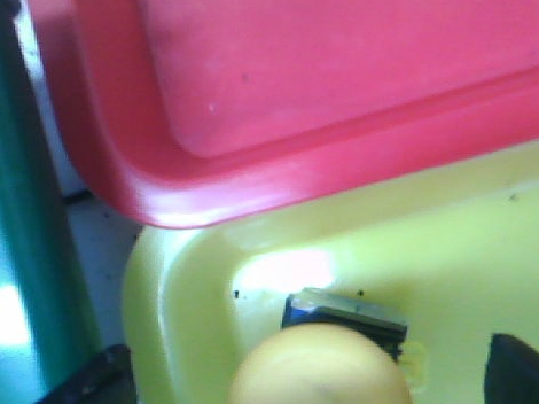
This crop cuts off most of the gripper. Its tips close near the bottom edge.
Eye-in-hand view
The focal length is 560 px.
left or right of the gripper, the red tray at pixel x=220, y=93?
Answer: left
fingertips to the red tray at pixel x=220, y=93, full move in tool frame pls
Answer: 0.033 m to the left, 0.047 m up and 0.096 m forward
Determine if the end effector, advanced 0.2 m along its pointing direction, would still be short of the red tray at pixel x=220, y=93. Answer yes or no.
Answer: no
